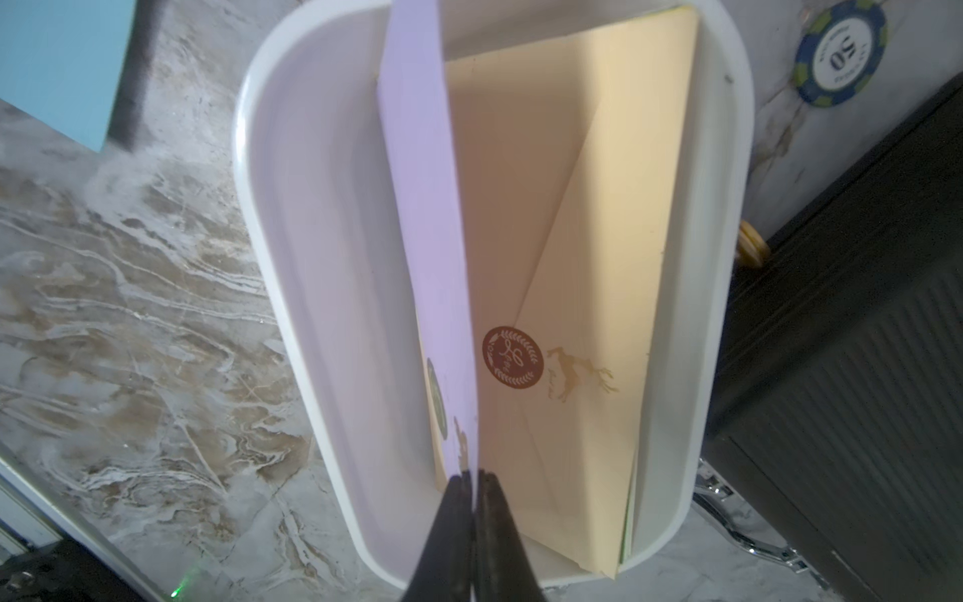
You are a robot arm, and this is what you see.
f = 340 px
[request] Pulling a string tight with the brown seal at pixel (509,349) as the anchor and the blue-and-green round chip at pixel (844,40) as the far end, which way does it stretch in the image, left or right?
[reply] Right
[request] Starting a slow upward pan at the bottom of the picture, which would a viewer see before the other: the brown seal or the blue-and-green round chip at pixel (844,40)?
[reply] The brown seal
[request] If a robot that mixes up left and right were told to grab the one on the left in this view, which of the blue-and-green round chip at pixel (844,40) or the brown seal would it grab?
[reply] The blue-and-green round chip
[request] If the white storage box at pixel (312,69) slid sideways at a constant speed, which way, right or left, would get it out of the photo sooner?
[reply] Left
